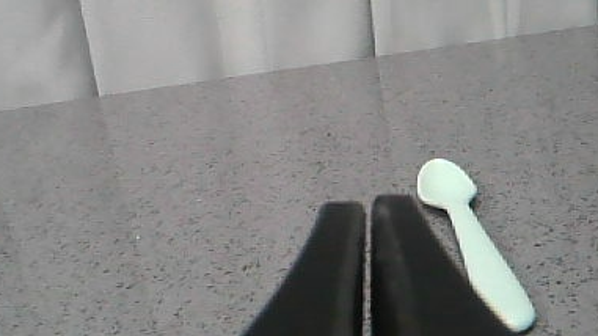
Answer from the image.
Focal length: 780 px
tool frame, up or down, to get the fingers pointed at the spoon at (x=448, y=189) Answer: Down
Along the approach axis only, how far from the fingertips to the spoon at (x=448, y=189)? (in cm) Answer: About 27.8 cm
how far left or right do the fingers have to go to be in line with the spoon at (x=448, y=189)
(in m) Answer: Right: 0.052 m
